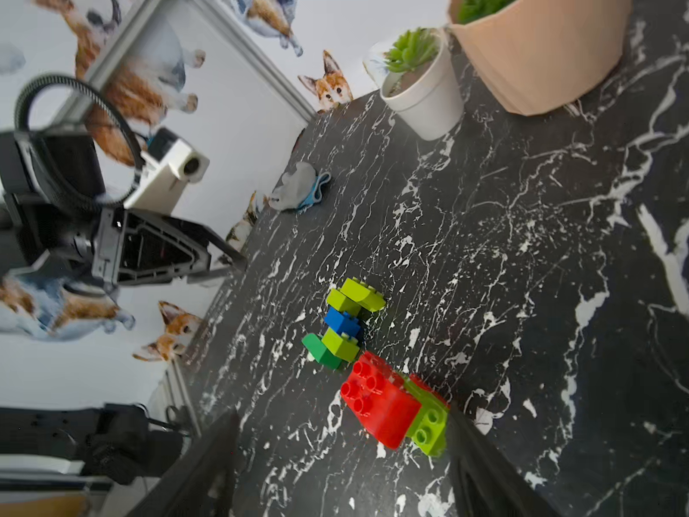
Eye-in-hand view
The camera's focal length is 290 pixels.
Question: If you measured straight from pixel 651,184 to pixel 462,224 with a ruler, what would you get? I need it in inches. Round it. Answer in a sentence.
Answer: A string stretched from pixel 651,184 to pixel 462,224 would measure 6 in.

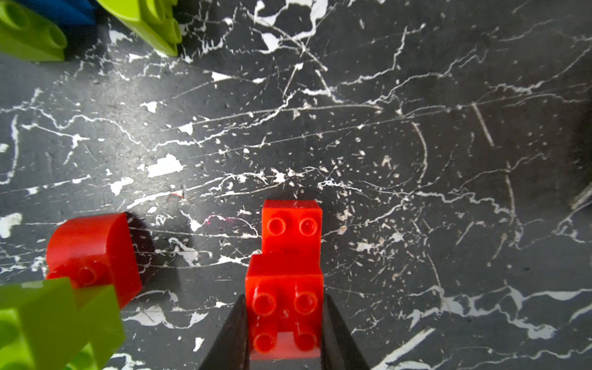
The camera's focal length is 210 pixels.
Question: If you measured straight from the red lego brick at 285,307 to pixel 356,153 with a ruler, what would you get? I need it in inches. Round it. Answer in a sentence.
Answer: A string stretched from the red lego brick at 285,307 to pixel 356,153 would measure 3 in.

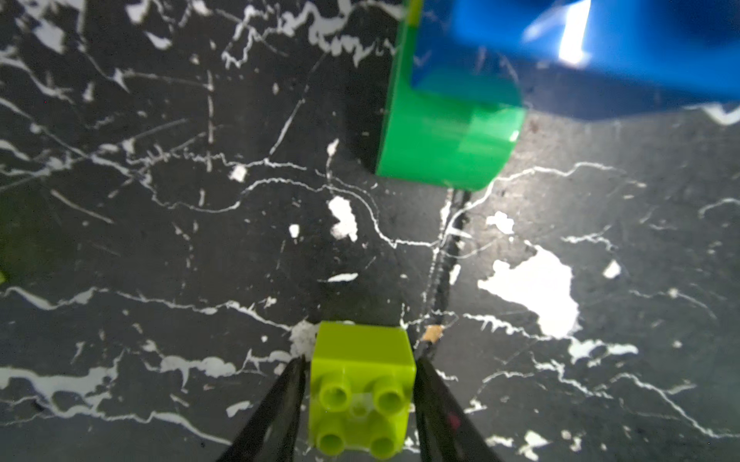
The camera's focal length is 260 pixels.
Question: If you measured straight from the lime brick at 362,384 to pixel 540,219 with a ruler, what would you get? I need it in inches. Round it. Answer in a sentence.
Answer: A string stretched from the lime brick at 362,384 to pixel 540,219 would measure 3 in.

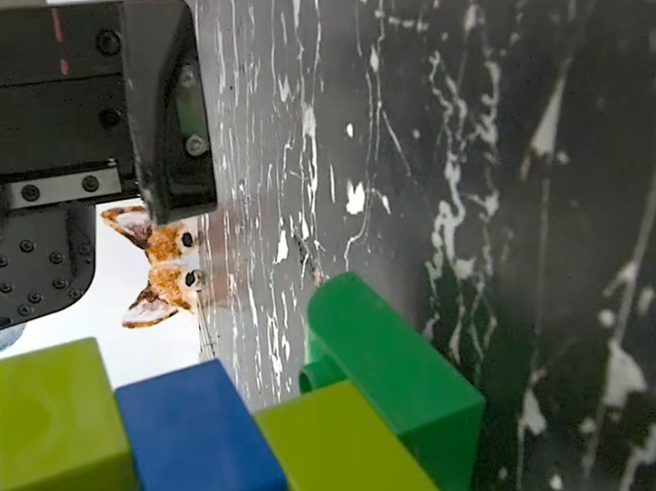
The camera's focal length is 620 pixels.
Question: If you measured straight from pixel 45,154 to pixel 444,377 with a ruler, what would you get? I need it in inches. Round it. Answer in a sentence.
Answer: A string stretched from pixel 45,154 to pixel 444,377 would measure 6 in.

